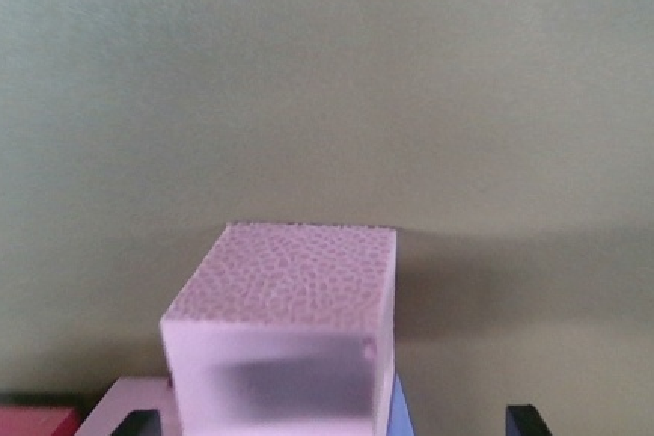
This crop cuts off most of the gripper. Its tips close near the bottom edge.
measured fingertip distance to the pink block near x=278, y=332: 1.2 in
